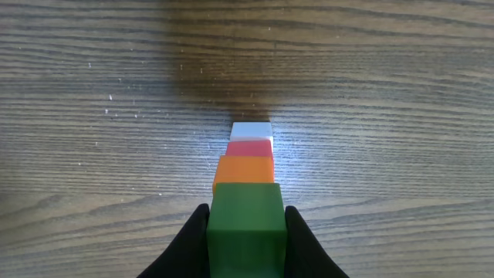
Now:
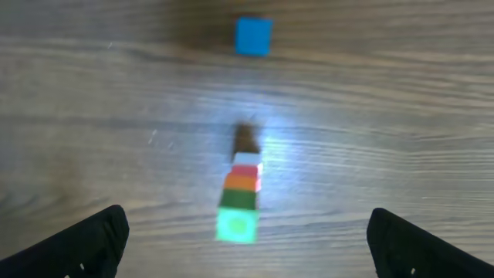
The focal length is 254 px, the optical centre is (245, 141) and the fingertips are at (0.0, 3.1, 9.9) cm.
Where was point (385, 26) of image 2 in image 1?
out of view
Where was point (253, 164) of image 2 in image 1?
[261, 135]
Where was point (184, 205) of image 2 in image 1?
[165, 199]
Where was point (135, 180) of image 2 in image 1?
[95, 167]
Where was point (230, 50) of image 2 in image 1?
out of view
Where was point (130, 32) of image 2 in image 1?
out of view
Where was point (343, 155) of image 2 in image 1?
[392, 119]
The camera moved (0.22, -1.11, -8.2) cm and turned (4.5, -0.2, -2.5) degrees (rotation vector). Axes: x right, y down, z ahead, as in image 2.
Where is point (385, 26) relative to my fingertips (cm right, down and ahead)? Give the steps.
Match in image 1: out of view, so can't triangulate
Estimated depth ≈ 22.0 cm
Right of the camera ≈ 12.3 cm
Down from the camera ≈ -10.1 cm
From the fingertips = (right, down, depth) − fingertips = (12.3, -10.1, 22.0) − (0.0, 3.1, 9.9) = (12.3, -13.2, 12.1) cm
Between the fingers? no
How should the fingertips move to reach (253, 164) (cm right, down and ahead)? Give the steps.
Match in image 1: (261, 135)
Lens distortion: small
Corrected for the turn = (261, 135) rotated by (-4.5, 0.2, 2.5) degrees = (262, 156)
Disparity in x = 262 − 253 = 9 px, too small to triangulate
Estimated depth ≈ 23.5 cm
Right of the camera = (x − centre x) × depth ÷ focal length = (253 − 245) × 23.5 ÷ 254 = 0.7 cm
Down from the camera = (y − centre y) × depth ÷ focal length = (164 − 141) × 23.5 ÷ 254 = 2.1 cm
From the fingertips = (right, down, depth) − fingertips = (0.7, 2.1, 23.5) − (0.0, 3.1, 9.9) = (0.7, -1.0, 13.6) cm
Between the fingers? no
